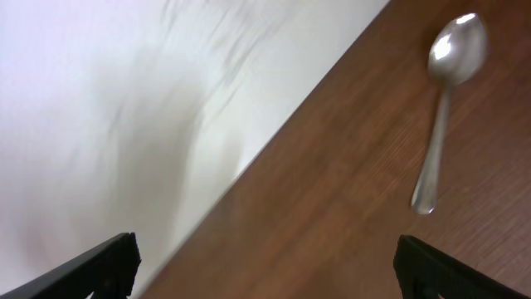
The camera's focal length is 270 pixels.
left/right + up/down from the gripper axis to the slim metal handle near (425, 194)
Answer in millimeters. Go 160 millimeters to the right and 80 millimeters down.
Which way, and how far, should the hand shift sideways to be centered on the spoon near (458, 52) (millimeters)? Maybe 195 millimeters to the right.
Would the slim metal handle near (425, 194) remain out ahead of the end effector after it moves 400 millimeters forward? nope
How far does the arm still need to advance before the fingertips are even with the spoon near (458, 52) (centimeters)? Still 21.4 centimeters.
